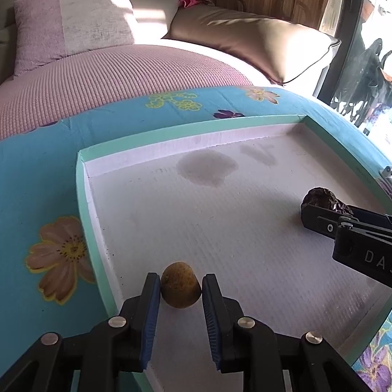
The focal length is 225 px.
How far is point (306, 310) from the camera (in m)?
0.14
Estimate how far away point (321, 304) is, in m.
0.14
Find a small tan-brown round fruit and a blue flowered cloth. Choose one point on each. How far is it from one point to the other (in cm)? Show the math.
Small tan-brown round fruit: pixel (181, 289), depth ≈ 11.9 cm
Blue flowered cloth: pixel (2, 190), depth ≈ 18.3 cm
Gap in the image plane ≈ 20.0 cm
Depth gap = 18.3 - 11.9 = 6.4 cm
Distance = sqrt(gap in the image plane^2 + depth gap^2) = sqrt(20.0^2 + 6.4^2) = 21.0 cm
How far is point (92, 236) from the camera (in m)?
0.13
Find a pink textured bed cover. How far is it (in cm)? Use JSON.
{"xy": [101, 87], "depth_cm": 32.5}
